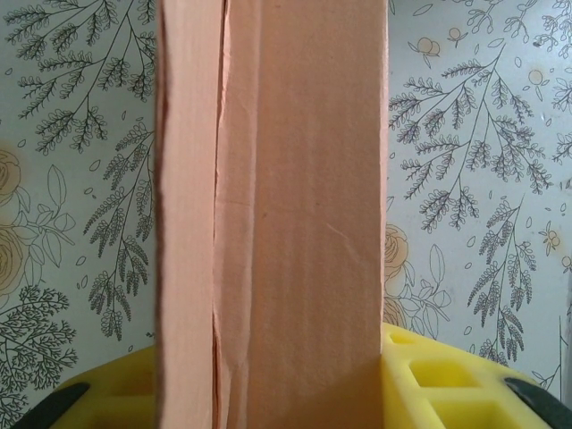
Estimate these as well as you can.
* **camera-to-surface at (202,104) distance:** 6.3 cm
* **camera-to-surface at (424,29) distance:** 20.0 cm
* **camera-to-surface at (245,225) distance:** 7.1 cm
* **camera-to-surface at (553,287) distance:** 19.3 cm
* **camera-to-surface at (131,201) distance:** 17.5 cm
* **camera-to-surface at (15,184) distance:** 17.0 cm
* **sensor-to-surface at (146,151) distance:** 17.7 cm
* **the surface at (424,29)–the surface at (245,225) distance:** 19.0 cm
